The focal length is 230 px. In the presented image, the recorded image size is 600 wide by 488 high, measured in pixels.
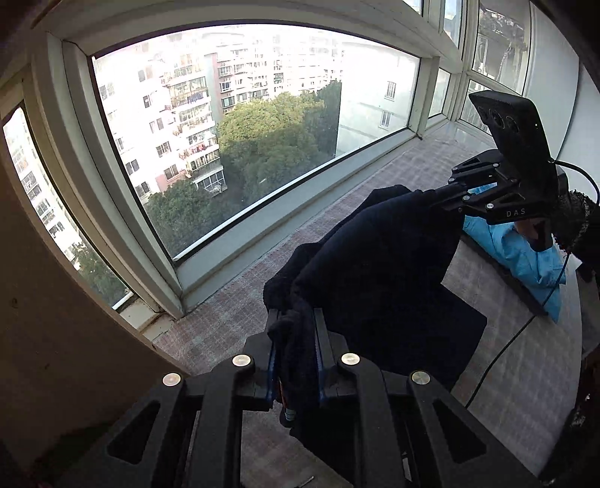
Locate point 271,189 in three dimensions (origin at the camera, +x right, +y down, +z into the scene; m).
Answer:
(-0.042, -0.114, 0.383)

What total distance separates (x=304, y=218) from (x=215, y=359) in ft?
0.825

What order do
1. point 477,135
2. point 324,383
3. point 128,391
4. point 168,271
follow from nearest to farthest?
1. point 324,383
2. point 128,391
3. point 168,271
4. point 477,135

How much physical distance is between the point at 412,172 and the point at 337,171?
203mm

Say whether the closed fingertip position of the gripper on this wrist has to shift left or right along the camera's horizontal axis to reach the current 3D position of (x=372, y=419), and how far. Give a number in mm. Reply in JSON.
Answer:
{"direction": "right", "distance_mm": 21}

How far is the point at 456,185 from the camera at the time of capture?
157mm

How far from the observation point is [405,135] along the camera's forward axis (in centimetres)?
59.0

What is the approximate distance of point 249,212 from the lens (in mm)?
362

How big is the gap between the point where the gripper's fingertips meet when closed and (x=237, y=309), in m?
0.167

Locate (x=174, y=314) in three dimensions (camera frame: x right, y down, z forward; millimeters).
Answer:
(-156, 74, 259)

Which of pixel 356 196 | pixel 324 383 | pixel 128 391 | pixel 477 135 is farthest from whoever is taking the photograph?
pixel 477 135

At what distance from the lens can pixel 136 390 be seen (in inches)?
6.30

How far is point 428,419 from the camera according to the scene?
45 millimetres

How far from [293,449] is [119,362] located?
0.616 ft

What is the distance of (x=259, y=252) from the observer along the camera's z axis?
333 millimetres

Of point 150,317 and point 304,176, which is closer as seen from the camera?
point 150,317

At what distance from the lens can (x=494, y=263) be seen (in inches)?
12.48

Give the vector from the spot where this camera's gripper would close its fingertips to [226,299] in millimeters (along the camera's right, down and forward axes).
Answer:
(-89, 21, 155)

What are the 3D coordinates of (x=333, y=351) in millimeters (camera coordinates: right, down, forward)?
(14, 36, 82)

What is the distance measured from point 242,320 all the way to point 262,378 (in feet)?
0.684

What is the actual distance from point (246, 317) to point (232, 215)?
0.536 ft

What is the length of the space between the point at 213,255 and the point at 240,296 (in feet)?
0.239

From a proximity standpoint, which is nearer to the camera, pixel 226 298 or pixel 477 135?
pixel 226 298

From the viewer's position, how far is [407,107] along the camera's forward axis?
0.549 m

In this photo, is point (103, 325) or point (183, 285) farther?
point (183, 285)

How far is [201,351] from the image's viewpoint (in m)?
0.241

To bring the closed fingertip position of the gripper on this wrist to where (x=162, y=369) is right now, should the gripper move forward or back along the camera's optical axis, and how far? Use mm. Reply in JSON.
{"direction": "forward", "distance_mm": 52}
